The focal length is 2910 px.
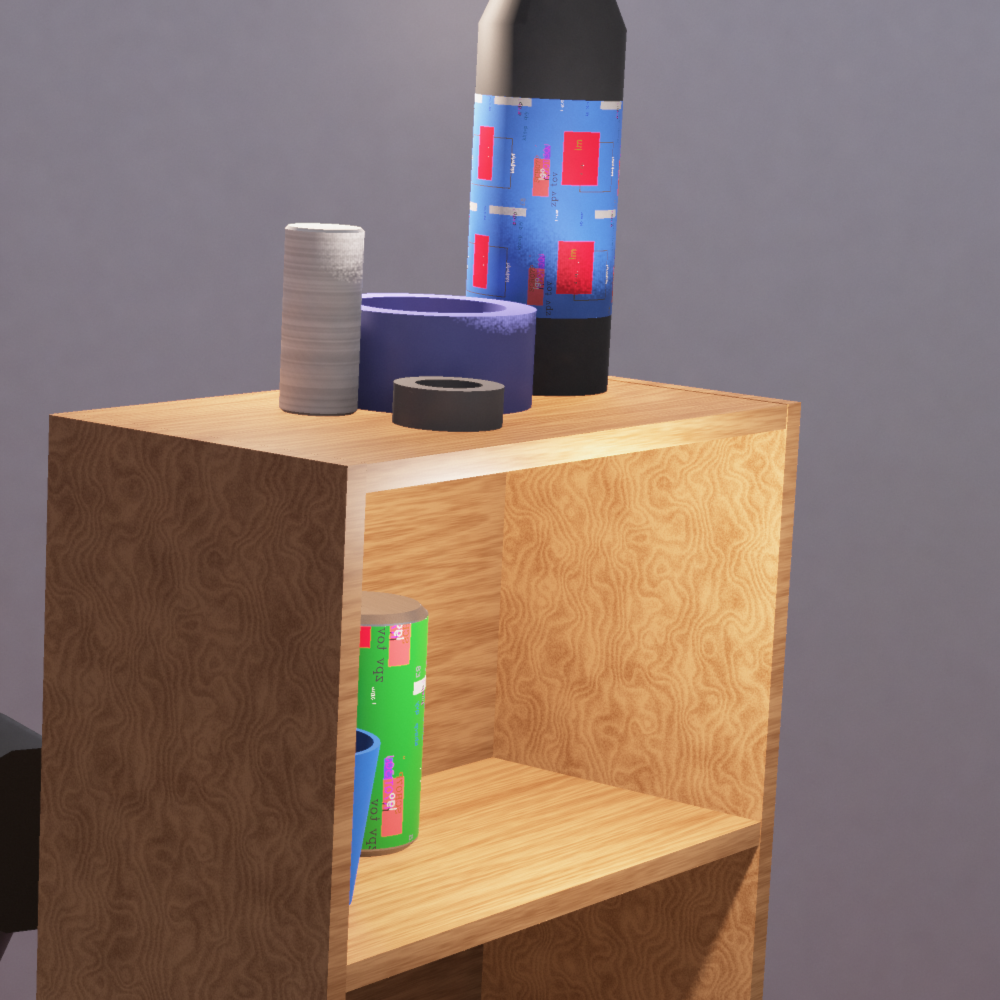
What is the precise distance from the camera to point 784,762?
4550 mm

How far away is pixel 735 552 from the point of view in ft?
5.006

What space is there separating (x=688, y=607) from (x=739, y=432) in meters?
0.125

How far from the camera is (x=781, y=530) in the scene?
1508 millimetres

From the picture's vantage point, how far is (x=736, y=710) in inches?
60.46

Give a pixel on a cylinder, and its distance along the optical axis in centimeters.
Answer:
(321, 319), 136.3 centimeters

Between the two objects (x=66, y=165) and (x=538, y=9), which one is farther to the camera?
(x=66, y=165)

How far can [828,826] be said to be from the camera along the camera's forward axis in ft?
14.983

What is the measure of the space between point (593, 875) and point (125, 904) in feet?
0.770

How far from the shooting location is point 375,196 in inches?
173.54

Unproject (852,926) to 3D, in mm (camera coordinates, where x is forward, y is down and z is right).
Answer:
(4593, 673, 556)

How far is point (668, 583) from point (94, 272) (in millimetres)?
2985

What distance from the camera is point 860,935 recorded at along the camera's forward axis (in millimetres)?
4596

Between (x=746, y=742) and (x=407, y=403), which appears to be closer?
(x=407, y=403)

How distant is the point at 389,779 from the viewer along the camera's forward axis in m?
1.429

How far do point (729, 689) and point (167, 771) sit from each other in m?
0.355

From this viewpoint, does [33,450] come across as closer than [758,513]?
No

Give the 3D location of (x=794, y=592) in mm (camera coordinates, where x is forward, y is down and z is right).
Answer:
(4506, 143, 456)
